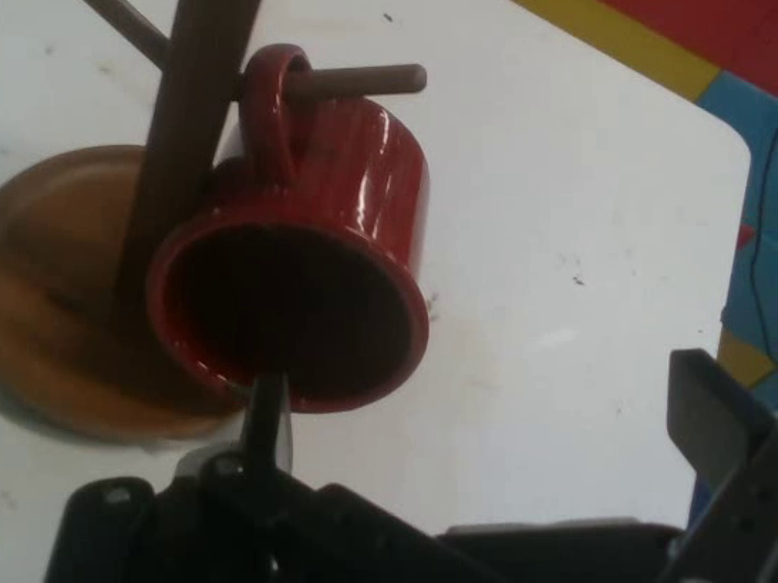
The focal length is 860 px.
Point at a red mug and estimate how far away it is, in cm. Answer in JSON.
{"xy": [289, 273], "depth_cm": 37.5}
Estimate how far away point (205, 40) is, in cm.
26.3
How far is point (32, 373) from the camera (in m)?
0.336
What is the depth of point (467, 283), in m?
0.457
